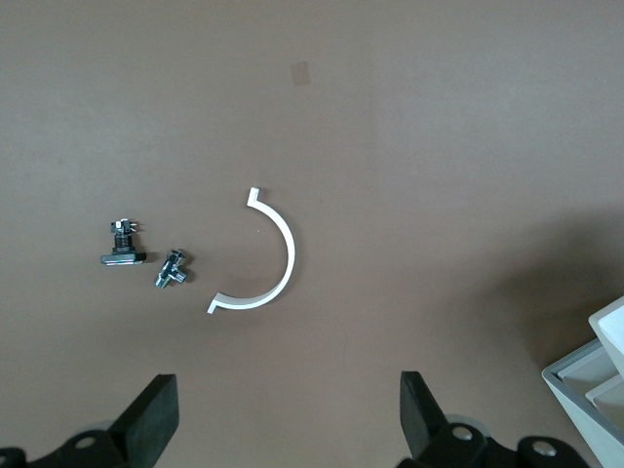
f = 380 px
Prompt: so is the white curved strip left of the tool tip or what
Reply YES or NO.
Response: YES.

